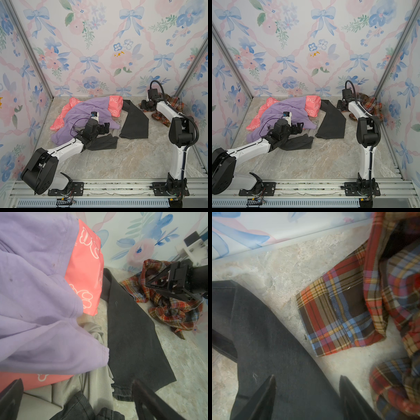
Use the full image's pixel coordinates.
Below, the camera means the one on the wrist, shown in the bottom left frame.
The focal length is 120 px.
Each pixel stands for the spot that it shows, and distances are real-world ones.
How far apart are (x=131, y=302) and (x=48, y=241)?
0.328 meters

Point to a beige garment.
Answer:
(95, 338)

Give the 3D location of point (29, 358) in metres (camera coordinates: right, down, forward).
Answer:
(-0.083, 0.045, 0.115)

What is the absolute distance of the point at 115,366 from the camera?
280 millimetres

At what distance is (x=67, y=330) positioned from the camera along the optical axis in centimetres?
19.0

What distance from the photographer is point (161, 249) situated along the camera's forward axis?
62.8 centimetres

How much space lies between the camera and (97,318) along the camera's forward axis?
337mm

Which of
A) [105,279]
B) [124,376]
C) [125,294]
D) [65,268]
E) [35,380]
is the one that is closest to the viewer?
[35,380]

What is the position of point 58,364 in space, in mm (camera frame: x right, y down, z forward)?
(-62, 61, 146)

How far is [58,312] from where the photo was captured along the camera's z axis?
193mm

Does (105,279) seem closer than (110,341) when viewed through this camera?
No

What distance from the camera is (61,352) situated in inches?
6.18

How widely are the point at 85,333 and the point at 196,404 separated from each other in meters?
0.368

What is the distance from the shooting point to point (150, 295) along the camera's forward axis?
53.9cm

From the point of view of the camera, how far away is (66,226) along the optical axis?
0.593 feet

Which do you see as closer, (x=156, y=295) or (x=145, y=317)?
(x=145, y=317)

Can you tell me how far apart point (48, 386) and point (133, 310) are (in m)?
0.344

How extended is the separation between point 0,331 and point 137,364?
0.310 meters
